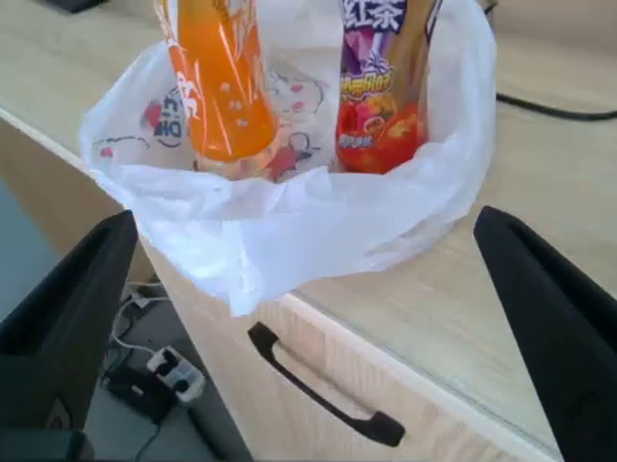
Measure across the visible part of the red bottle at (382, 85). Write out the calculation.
Real span ~ 4.9 cm
Endpoints: (340, 83), (423, 87)
Apparent span = sqrt((423 - 340)**2 + (87 - 83)**2) = 83 px
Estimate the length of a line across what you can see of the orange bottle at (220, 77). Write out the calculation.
Real span ~ 5.5 cm
Endpoints: (180, 84), (263, 70)
Apparent span = sqrt((263 - 180)**2 + (84 - 70)**2) = 84 px
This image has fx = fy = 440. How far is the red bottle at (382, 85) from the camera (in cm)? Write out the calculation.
Depth = focal length * real span / apparent span = 440 * 4.9 / 83 = 26.0 cm
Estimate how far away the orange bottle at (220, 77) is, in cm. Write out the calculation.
Depth = focal length * real span / apparent span = 440 * 5.5 / 84 = 28.8 cm
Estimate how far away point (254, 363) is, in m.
0.442
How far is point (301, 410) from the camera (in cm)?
43.8
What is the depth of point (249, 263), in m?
0.196
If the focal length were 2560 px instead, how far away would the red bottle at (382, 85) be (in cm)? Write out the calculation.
Depth = focal length * real span / apparent span = 2560 * 4.9 / 83 = 151.1 cm
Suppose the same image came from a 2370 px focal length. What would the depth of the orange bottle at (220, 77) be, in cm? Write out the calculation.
Depth = focal length * real span / apparent span = 2370 * 5.5 / 84 = 155.2 cm
